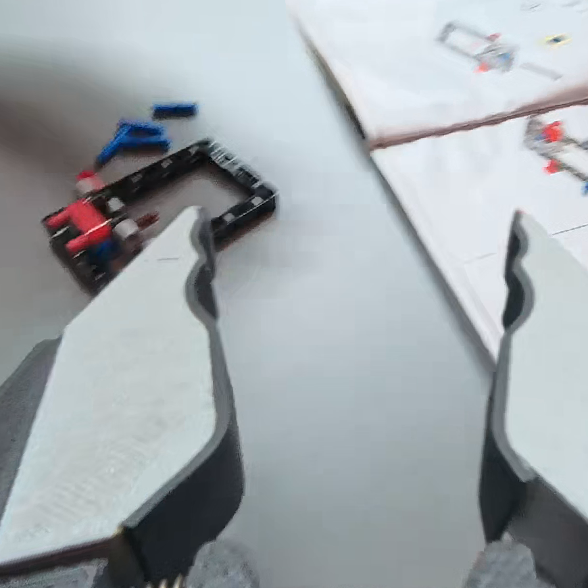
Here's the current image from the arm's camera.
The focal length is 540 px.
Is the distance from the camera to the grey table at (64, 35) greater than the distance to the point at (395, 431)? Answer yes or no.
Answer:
Yes
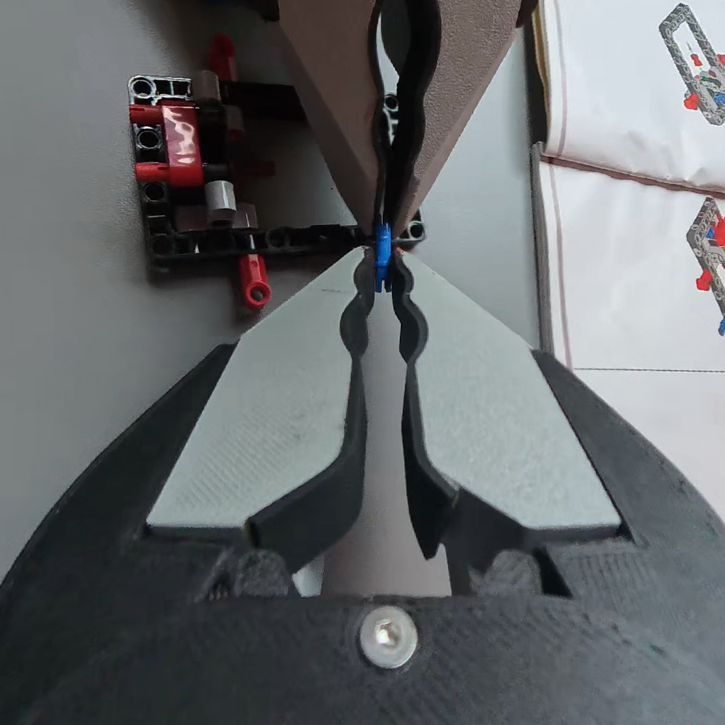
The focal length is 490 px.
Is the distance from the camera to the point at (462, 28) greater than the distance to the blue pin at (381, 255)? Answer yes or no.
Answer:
No
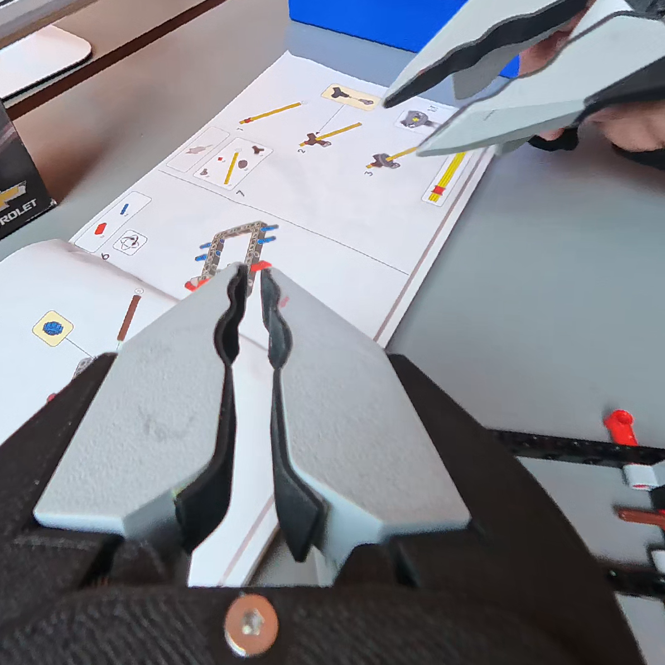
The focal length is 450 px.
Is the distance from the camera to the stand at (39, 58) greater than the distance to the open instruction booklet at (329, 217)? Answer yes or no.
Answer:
Yes
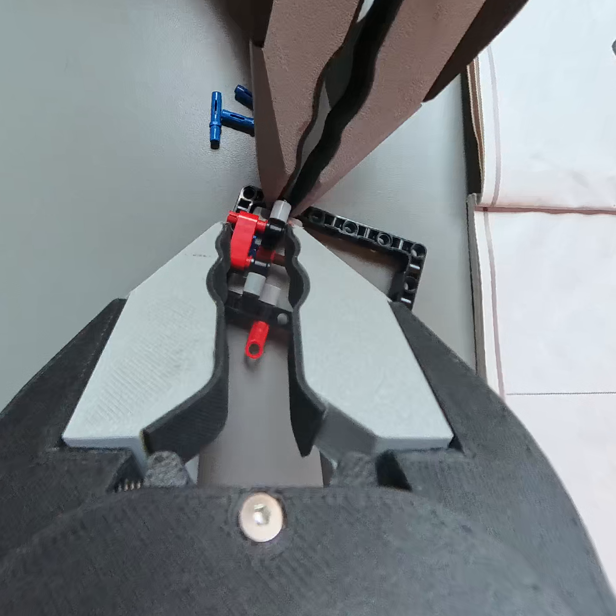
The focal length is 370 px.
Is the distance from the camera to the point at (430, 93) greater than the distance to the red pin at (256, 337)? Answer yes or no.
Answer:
No
